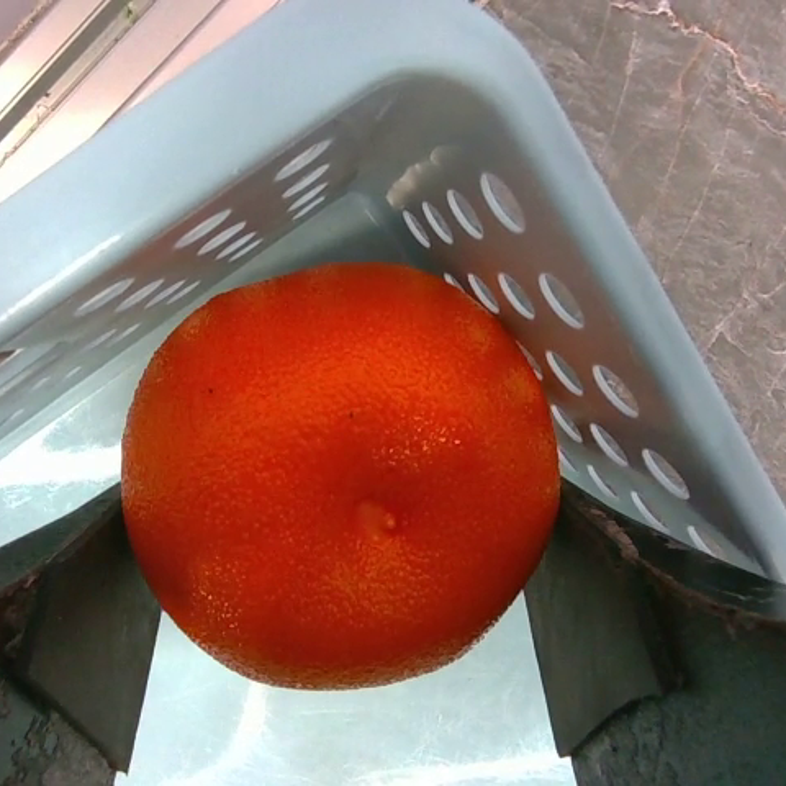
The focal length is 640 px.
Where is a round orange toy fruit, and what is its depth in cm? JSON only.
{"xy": [341, 459], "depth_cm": 9.2}
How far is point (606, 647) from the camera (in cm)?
9.6
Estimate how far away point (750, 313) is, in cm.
15.9
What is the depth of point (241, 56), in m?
0.063
